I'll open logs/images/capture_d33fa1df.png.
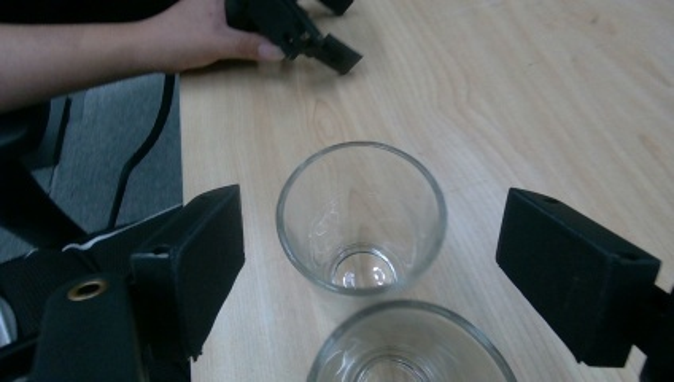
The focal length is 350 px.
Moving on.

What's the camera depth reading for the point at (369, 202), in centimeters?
18.0 cm.

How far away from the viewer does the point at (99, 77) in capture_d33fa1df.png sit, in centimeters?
31.0 cm.

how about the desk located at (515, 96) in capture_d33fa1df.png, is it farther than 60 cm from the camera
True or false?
False.

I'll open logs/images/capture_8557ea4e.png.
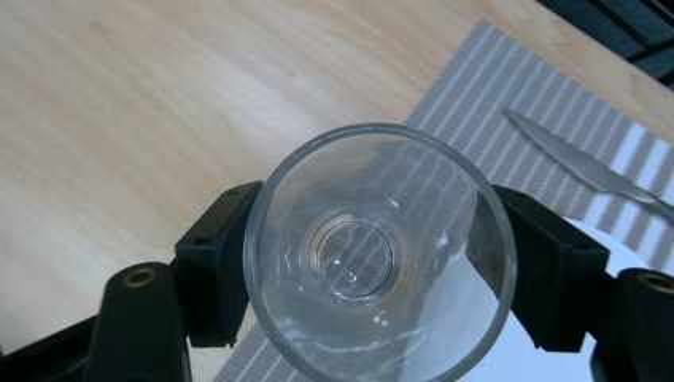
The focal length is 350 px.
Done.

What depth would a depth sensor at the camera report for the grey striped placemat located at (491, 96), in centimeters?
27.3 cm.

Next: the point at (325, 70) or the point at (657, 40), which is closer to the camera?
The point at (325, 70).

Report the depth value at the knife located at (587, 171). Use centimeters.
26.2 cm.

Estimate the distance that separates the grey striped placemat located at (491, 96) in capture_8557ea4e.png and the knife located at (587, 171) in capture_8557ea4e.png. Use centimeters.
9.2 cm.

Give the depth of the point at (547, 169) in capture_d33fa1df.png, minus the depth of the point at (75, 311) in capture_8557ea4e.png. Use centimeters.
4.3 cm.

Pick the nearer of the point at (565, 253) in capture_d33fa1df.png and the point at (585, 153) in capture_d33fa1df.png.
The point at (565, 253) in capture_d33fa1df.png.

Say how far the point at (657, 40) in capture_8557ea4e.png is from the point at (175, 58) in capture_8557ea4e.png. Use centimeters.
151.5 cm.

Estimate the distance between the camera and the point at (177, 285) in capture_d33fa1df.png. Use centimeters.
6.4 cm.

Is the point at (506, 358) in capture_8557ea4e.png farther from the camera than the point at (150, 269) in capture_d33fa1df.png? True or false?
True.

